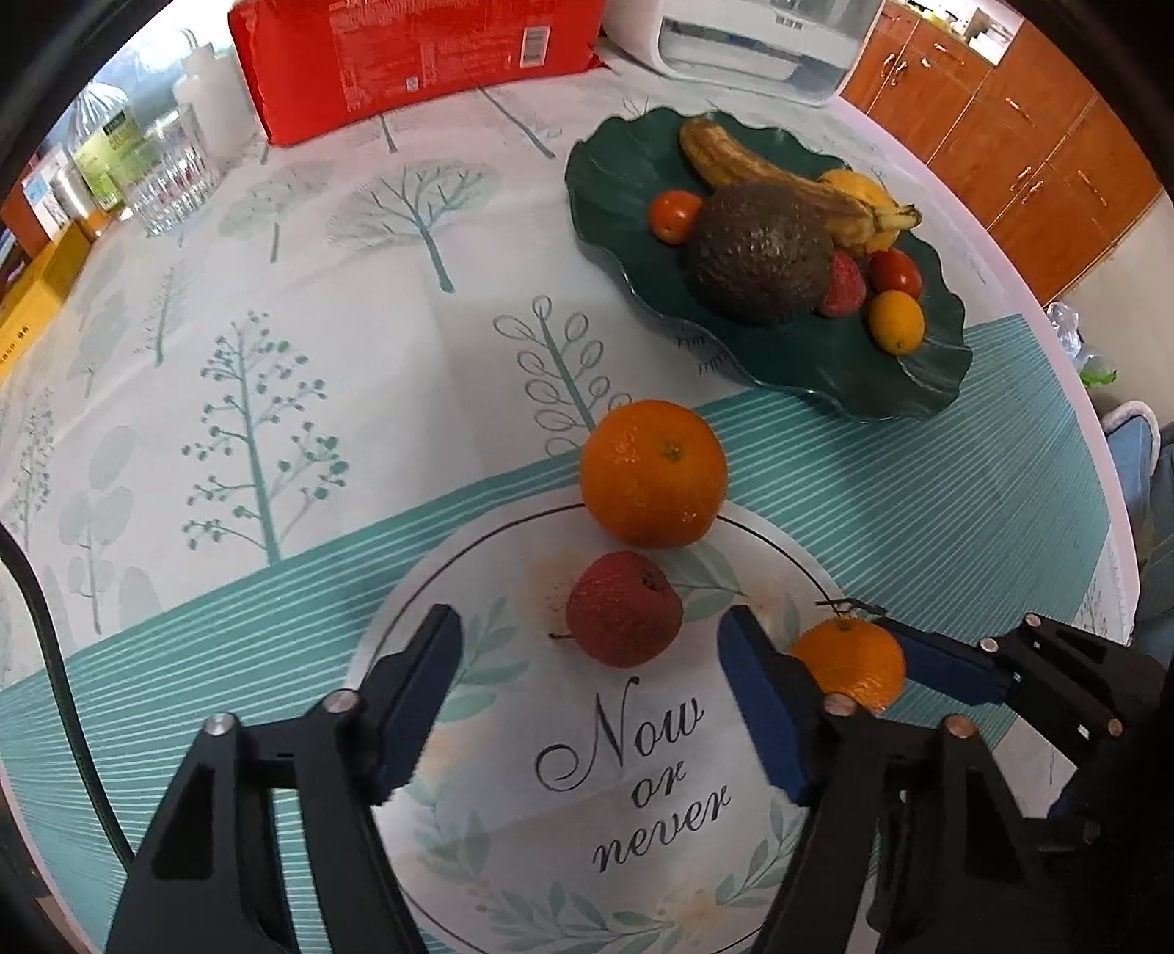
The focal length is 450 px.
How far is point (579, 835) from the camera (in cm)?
12.0
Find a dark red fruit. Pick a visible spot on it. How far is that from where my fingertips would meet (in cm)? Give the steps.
Where the fingertips would meet: pixel (583, 614), depth ~ 13.1 cm
Dark red fruit: pixel (625, 610), depth ~ 11.8 cm
Forward = object depth - fingertip depth = 11.8 - 13.1 = -1.3 cm
Right of the fingertips ~ 1.1 cm
Down from the fingertips ~ -0.4 cm
Total distance = sqrt(forward**2 + right**2 + down**2) = sqrt((-1.3)**2 + 1.1**2 + (-0.4)**2) = 1.7 cm
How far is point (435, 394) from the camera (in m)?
0.16
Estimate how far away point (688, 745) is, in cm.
13.3
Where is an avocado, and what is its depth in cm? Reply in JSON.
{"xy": [756, 249], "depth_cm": 13.6}
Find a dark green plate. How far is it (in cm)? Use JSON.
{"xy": [629, 160], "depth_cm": 19.7}
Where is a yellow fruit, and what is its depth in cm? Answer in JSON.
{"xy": [894, 312], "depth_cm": 16.8}
